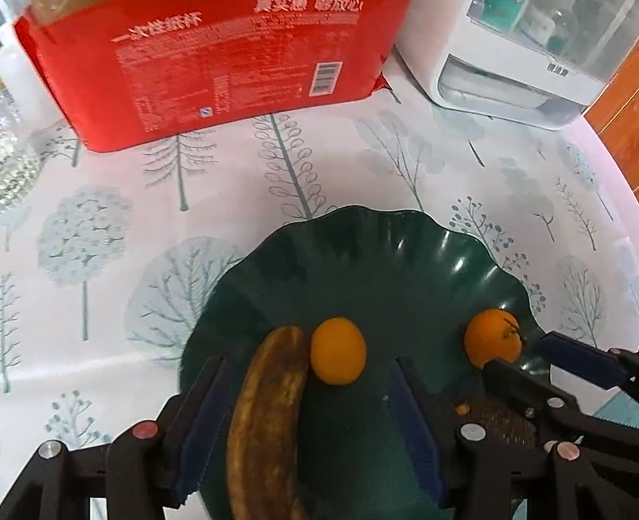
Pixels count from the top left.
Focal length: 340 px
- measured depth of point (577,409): 9.3 centimeters
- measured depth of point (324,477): 16.5 centimeters
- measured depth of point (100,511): 13.6 centimeters
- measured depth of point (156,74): 18.6 centimeters
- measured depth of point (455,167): 28.6 centimeters
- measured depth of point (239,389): 16.6 centimeters
